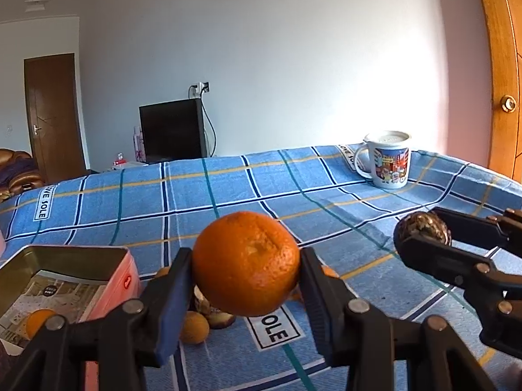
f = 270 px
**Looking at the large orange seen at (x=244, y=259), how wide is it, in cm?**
4.2

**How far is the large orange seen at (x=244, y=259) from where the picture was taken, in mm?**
97

